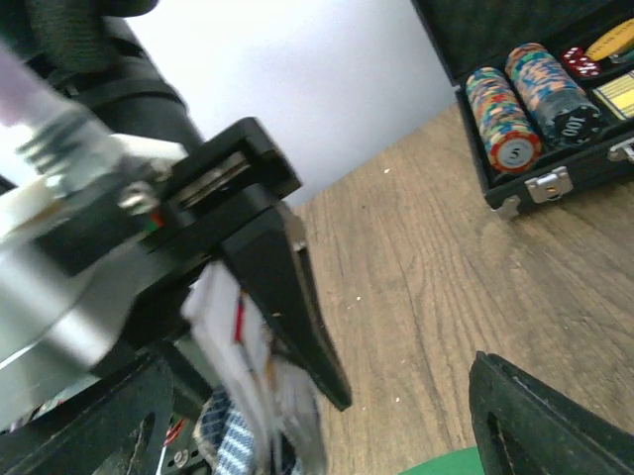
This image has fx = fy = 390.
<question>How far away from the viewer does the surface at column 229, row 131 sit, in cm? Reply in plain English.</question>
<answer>In camera coordinates, the surface at column 229, row 131 has a depth of 11.6 cm.</answer>
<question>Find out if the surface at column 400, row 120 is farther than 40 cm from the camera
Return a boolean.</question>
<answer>true</answer>
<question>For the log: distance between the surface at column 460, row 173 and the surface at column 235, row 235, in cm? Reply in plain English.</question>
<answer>Measured in 3D, the distance from the surface at column 460, row 173 to the surface at column 235, row 235 is 34.3 cm.</answer>
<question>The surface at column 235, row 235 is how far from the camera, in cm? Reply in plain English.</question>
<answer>The surface at column 235, row 235 appears at a camera distance of 11.7 cm.</answer>
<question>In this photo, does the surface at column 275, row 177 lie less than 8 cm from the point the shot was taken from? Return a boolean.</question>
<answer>false</answer>
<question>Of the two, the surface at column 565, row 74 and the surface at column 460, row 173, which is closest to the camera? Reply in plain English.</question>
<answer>The surface at column 565, row 74 and the surface at column 460, row 173 differ in depth, and the closer of them is the surface at column 565, row 74.</answer>
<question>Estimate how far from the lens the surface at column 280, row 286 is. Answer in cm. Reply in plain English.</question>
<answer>From the viewpoint of this photo, the surface at column 280, row 286 is 12.2 cm away.</answer>
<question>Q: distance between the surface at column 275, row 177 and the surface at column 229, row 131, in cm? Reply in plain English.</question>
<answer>A straight line from the surface at column 275, row 177 to the surface at column 229, row 131 would be 2.3 cm long.</answer>
